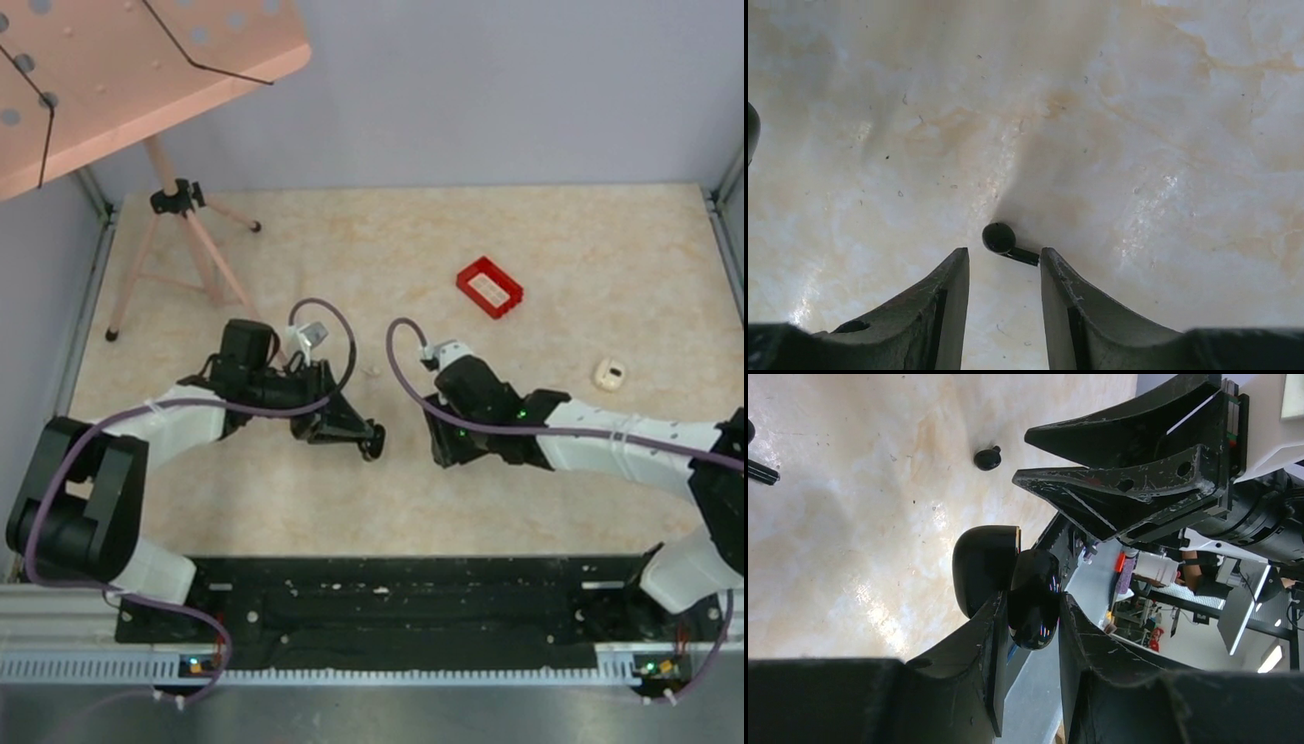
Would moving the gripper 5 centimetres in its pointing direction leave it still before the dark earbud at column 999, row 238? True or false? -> False
